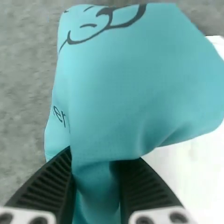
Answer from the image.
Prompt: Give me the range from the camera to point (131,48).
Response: It's 9.9 centimeters away.

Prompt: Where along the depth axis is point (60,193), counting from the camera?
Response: It's about 8.9 centimeters away.

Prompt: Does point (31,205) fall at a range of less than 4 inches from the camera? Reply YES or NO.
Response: YES

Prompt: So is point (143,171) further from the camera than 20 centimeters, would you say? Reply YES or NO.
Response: NO

